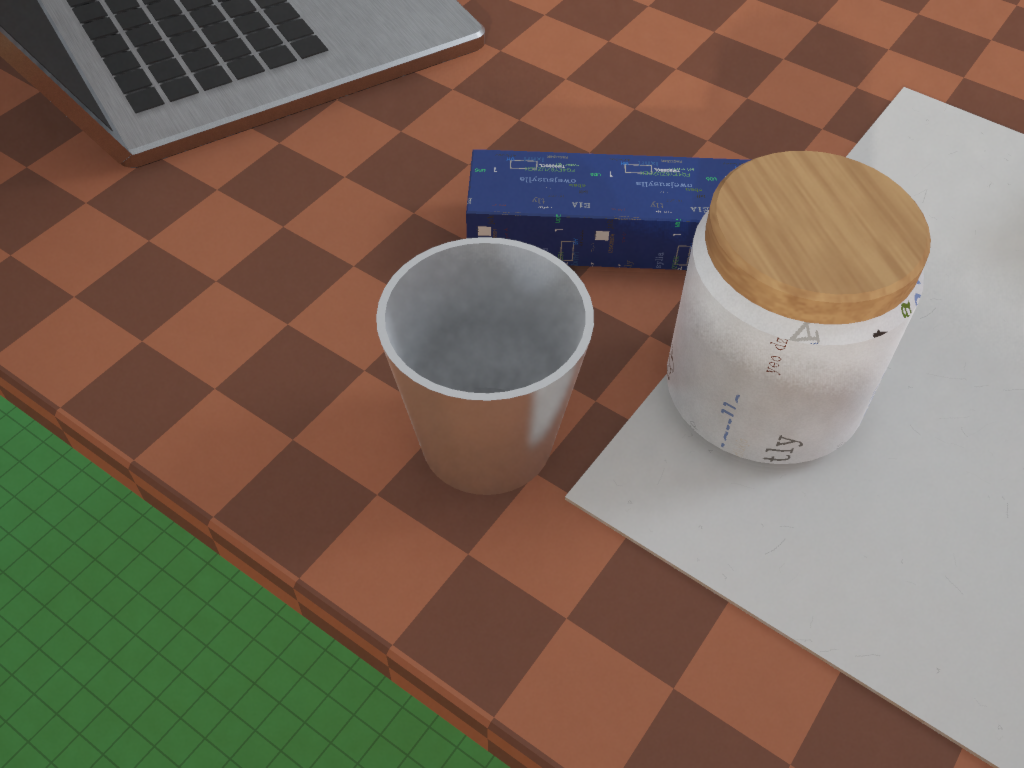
distance from camera to the jar located at (794, 304)? [centimetres]
34.8

distance from camera to the cup located at (485, 345)? [centimetres]
42.5

distance from camera to the surface at (850, 174)? [centimetres]
38.0

distance from camera to the surface at (471, 329)? [centimetres]
41.8

distance from camera to the surface at (851, 176)? [centimetres]
38.0

distance from camera to the surface at (437, 498)? [centimetres]
41.2

Hey, which is nearer the camera, the surface at (760, 175) or the surface at (236, 74)?
surface at (760, 175)

Camera-to-surface at (681, 274) range? [centimetres]
49.0

